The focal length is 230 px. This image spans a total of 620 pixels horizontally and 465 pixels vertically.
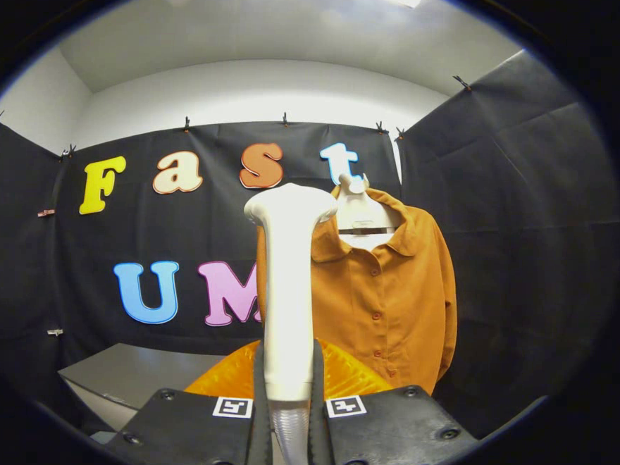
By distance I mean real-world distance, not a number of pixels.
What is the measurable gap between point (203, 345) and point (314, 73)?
75.87 inches

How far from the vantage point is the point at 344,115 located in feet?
3.930

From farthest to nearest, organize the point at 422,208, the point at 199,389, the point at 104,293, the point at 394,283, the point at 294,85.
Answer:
the point at 294,85 > the point at 422,208 > the point at 104,293 > the point at 394,283 > the point at 199,389

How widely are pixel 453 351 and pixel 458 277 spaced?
41.9 centimetres

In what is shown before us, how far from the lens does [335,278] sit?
41.7 cm

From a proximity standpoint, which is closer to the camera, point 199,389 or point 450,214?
point 199,389

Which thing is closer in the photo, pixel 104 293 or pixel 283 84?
pixel 104 293

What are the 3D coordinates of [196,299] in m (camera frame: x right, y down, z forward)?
(-0.454, 0.307, 0.812)

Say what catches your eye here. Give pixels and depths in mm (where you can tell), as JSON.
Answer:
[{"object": "grey table", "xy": [137, 373], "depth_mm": 316}, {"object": "steamer", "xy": [287, 288], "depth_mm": 125}, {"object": "white hanger", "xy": [359, 211]}, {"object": "shirt", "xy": [391, 295], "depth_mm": 421}, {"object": "ribbed hose", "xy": [291, 436]}]

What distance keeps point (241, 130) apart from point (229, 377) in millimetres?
1160

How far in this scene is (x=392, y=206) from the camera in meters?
0.475

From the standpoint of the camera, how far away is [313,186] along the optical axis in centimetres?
103.1

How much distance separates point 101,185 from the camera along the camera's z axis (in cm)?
74.3

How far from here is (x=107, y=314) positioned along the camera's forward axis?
66.6 cm

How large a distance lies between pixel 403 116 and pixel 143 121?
164.2 cm

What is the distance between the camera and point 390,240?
43.8 centimetres

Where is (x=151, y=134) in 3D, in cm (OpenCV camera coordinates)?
(-77.7, -58.2, 85.9)

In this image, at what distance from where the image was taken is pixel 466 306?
699mm
